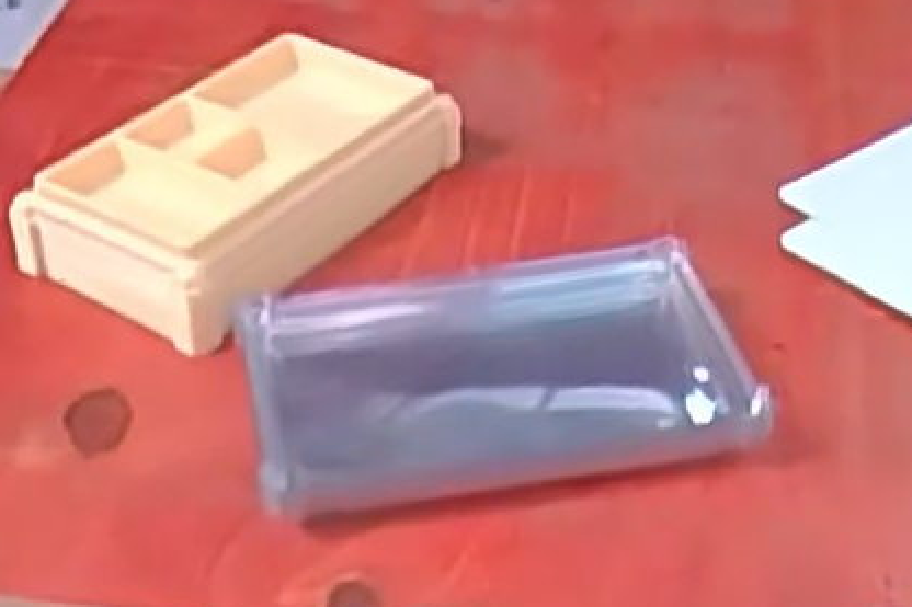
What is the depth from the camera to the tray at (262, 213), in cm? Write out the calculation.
Opposite edges: (17, 264), (457, 103)
Real size across the line of sight ≈ 15.6 cm
Size in the image = √((457 − 17)² + (264 − 103)²) = 469 px
Focal length ≈ 1520 px
Distance = focal length × real size ÷ size in the image = 1520 × 15.6 ÷ 469 = 50.6 cm
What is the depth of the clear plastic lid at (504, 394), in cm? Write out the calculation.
Opposite edges: (254, 417), (737, 345)
Real size across the line of sight ≈ 14.3 cm
Size in the image = √((737 − 254)² + (417 − 345)²) = 488 px
Distance = focal length × real size ÷ size in the image = 1520 × 14.3 ÷ 488 = 44.5 cm
